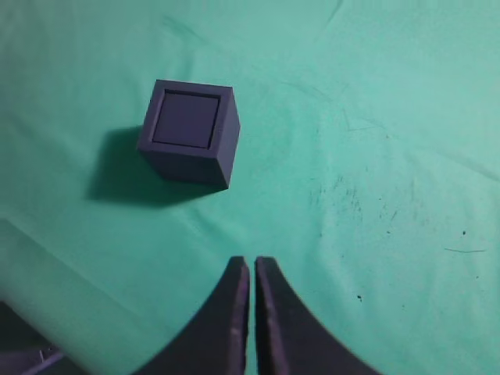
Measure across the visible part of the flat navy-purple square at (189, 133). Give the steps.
Actual span ≈ 10.6 cm
Endpoints: (182, 180), (197, 84)
Apparent span = √((197 − 182)² + (180 − 84)²) = 97 px
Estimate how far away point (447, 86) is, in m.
0.46
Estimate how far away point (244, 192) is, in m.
0.43
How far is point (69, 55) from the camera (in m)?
0.53
